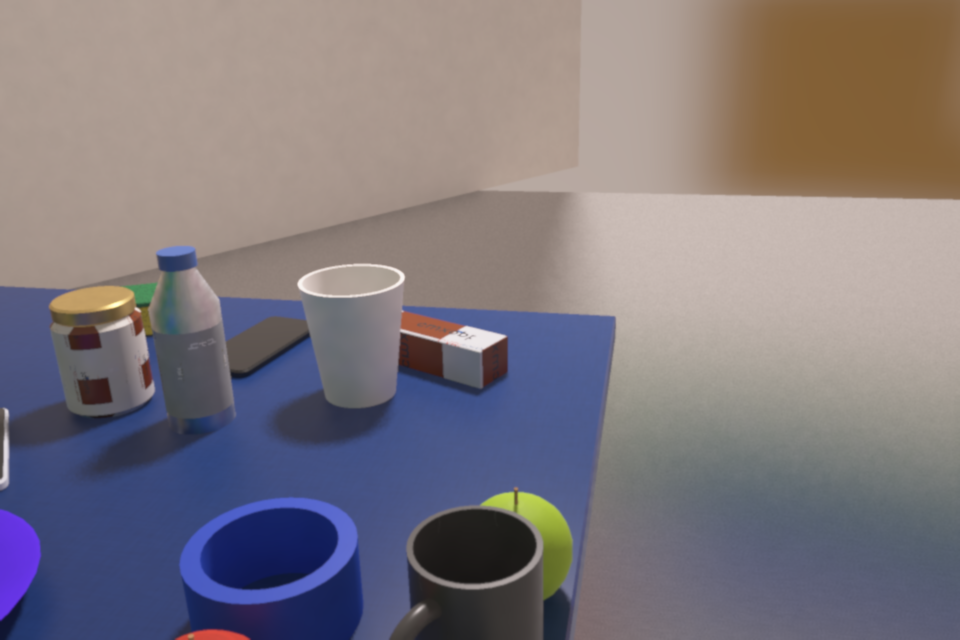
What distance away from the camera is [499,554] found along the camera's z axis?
44.3cm

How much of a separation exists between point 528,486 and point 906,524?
1.480m

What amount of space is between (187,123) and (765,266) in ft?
8.430

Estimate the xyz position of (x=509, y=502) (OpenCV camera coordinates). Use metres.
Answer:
(0.017, 0.105, 0.477)

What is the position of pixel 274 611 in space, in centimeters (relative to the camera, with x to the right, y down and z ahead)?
(-10.5, 14.9, 42.3)

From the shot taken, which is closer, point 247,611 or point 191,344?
point 247,611

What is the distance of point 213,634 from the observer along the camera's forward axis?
1.248 ft

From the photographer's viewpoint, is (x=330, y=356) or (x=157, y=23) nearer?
(x=330, y=356)

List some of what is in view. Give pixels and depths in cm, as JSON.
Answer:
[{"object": "cup", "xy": [355, 331], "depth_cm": 69.4}, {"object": "bottle", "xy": [190, 346], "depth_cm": 66.4}]

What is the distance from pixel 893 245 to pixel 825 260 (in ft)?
1.438

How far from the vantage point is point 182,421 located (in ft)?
2.253

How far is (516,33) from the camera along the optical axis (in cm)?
498.4

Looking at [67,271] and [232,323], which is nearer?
[232,323]

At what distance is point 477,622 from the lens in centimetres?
38.2

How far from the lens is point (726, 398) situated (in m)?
2.334

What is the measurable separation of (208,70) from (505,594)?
3677 mm

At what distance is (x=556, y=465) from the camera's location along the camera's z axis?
0.631m

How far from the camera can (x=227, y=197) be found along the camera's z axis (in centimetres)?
383.9
